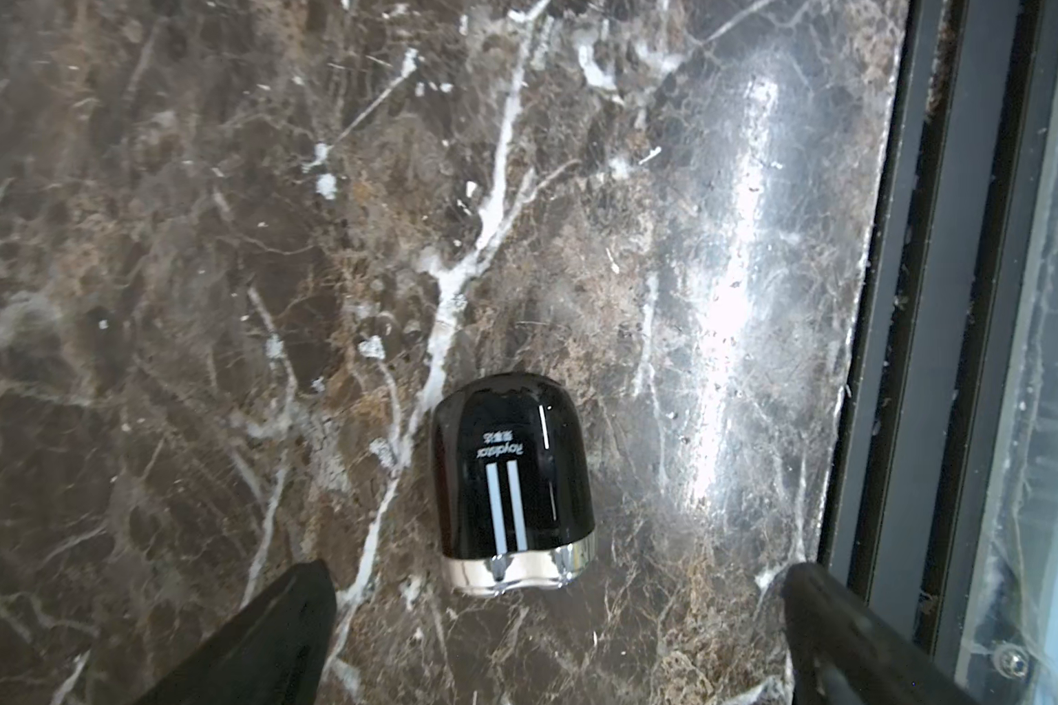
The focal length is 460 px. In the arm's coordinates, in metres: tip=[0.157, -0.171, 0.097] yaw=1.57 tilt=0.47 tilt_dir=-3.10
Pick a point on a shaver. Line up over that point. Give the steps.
Shaver: pixel (508, 441)
Spot straight below the gripper: (561, 480)
Offset right in the picture ≈ -0.017 m
Offset up in the picture ≈ 0.012 m
Picture right, in the arm's axes = (cos(yaw), sin(yaw)) = (cos(1.57), sin(1.57)) = (0.001, 1.000)
Picture up, in the arm's axes = (-sin(yaw), cos(yaw)) = (-1.000, 0.001)
Move = offset right · picture right + offset up · picture up = -0.017 · (0.001, 1.000) + 0.012 · (-1.000, 0.001) = (-0.012, -0.017) m
New position = tip + move = (0.157, -0.171) + (-0.012, -0.017) = (0.145, -0.188) m
Distance to move = √((-0.012)² + (-0.017)²) = 0.021 m
Lined up before moving (within 0.02 m)? 0.021 ≥ 0.02, so no
